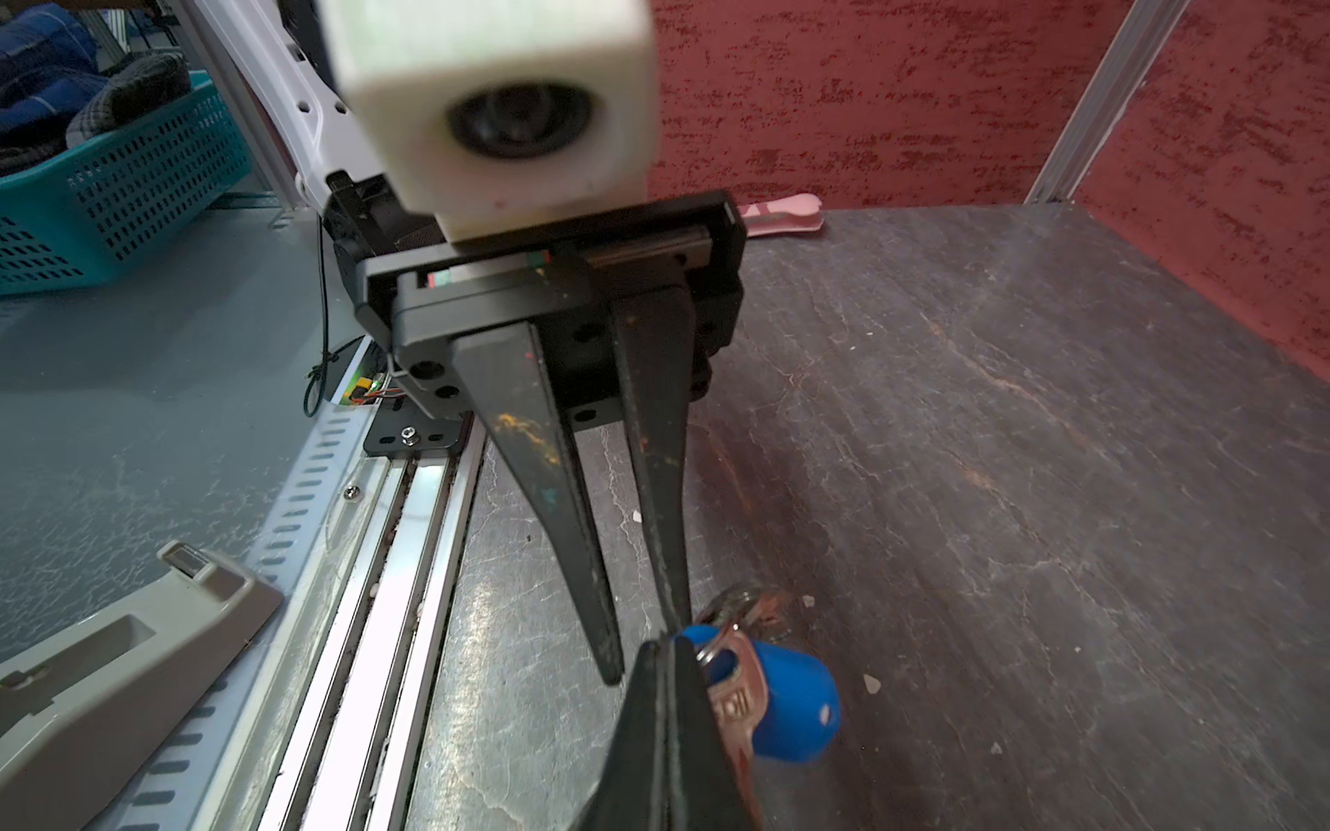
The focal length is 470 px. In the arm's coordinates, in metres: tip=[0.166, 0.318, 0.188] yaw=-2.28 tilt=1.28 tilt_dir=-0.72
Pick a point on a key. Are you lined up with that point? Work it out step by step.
Key: at (736, 694)
Spot straight below the gripper: (653, 820)
Gap right in the picture ≈ 0.018 m
Gap up in the picture ≈ -0.001 m
Picture right, in the arm's axes = (cos(yaw), sin(yaw)) = (cos(-2.28), sin(-2.28)) = (-0.651, -0.759)
Picture up, in the arm's axes = (-sin(yaw), cos(yaw)) = (0.759, -0.651)
Move = gap right × picture right + gap up × picture up = 0.018 × (-0.651, -0.759) + (-0.001) × (0.759, -0.651) = (-0.012, -0.013) m
New position = tip + move = (0.166, 0.318) + (-0.012, -0.013) = (0.154, 0.305) m
Length of the move = √((-0.012)² + (-0.013)²) = 0.018 m
Lined up (within 0.02 m)? 0.018 < 0.02, so yes
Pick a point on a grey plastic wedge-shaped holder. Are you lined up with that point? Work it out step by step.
Grey plastic wedge-shaped holder: at (104, 687)
Spot straight below the gripper: (653, 820)
Gap right in the picture ≈ -0.243 m
Gap up in the picture ≈ 0.035 m
Picture right, in the arm's axes = (cos(yaw), sin(yaw)) = (cos(-2.28), sin(-2.28)) = (-0.651, -0.759)
Picture up, in the arm's axes = (-sin(yaw), cos(yaw)) = (0.759, -0.651)
Move = gap right × picture right + gap up × picture up = -0.243 × (-0.651, -0.759) + 0.035 × (0.759, -0.651) = (0.185, 0.162) m
New position = tip + move = (0.166, 0.318) + (0.185, 0.162) = (0.351, 0.480) m
Length of the move = √(0.185² + 0.162²) = 0.246 m
Lined up (within 0.02 m)? 0.246 ≥ 0.02, so no
